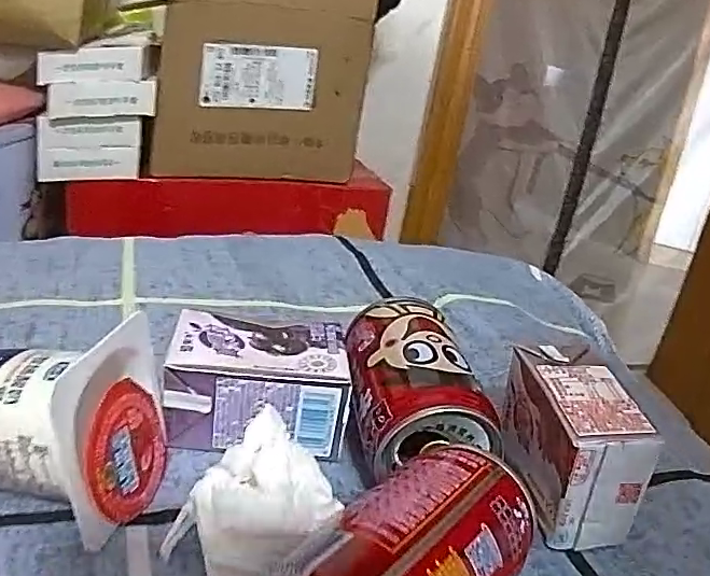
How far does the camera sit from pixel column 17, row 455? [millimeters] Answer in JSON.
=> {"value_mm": 184}
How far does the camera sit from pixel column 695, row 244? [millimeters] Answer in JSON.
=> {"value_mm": 1506}
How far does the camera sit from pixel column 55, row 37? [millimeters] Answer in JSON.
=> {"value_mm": 630}
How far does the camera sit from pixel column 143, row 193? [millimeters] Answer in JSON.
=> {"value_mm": 736}
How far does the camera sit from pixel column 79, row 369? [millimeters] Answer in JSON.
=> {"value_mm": 180}
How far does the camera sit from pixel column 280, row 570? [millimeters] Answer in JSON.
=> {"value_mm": 143}
